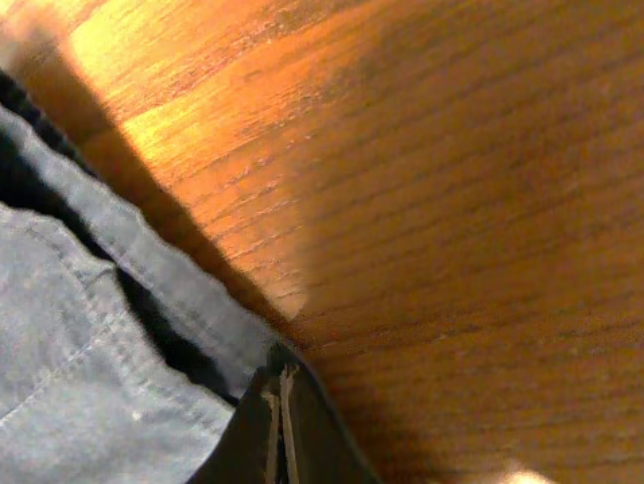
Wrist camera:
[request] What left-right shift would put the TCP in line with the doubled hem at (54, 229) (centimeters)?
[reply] Should be 6.2 cm left.
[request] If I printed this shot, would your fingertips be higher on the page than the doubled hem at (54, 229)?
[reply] No.
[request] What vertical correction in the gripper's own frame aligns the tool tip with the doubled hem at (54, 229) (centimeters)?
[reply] It's 2.4 cm up.
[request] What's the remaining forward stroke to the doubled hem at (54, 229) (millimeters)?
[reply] The doubled hem at (54, 229): 38 mm.
